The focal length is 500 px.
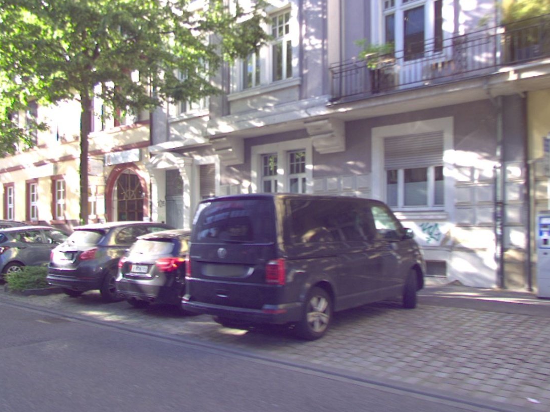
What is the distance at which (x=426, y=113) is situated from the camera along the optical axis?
12.3 meters

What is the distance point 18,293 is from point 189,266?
627 centimetres

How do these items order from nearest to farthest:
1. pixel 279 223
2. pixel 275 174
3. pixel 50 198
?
pixel 279 223
pixel 275 174
pixel 50 198

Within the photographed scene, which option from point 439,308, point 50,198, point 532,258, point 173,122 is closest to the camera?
point 439,308

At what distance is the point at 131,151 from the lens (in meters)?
19.7

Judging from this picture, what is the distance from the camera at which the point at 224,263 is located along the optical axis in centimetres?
651

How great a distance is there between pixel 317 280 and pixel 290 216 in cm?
89

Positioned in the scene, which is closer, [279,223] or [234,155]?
[279,223]

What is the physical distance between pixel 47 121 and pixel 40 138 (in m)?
1.01

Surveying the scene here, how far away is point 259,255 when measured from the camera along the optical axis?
624 cm

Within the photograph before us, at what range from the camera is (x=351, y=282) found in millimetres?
7220

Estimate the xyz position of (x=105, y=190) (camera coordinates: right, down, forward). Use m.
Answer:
(-7.15, -0.64, 20.77)

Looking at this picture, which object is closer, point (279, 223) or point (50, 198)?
point (279, 223)

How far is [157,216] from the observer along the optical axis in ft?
60.9

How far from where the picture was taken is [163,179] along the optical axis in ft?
61.6

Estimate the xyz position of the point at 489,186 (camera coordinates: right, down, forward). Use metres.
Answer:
(4.72, -0.41, 11.35)

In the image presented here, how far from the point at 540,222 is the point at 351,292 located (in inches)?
221

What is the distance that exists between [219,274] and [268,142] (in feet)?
30.3

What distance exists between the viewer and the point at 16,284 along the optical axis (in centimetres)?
1144

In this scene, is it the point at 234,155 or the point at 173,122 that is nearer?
the point at 234,155

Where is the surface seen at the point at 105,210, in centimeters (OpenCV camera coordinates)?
(-712, 19, 2068)

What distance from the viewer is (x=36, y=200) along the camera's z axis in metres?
24.6

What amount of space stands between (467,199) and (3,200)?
81.7ft
